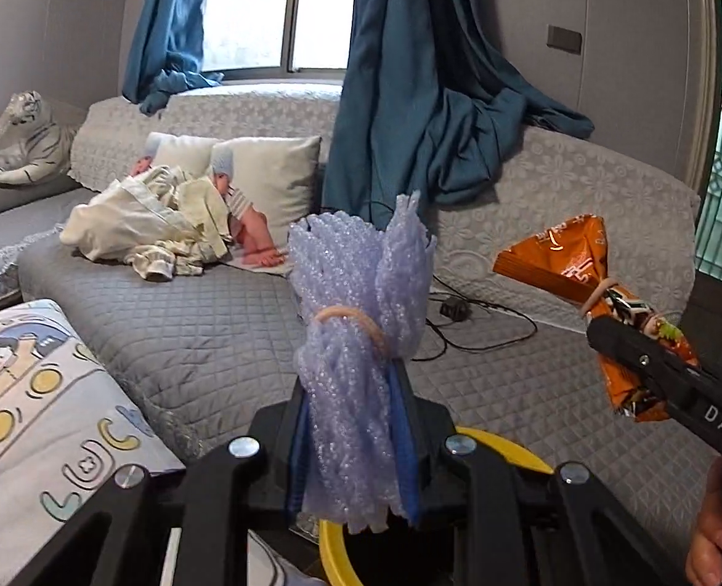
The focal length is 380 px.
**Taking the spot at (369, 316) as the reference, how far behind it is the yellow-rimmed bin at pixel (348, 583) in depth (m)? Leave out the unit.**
0.111

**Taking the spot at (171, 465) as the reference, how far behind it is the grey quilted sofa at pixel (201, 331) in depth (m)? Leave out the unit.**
0.377

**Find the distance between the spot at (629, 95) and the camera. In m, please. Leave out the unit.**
0.878

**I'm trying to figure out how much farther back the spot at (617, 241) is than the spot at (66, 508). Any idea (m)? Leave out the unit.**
0.572

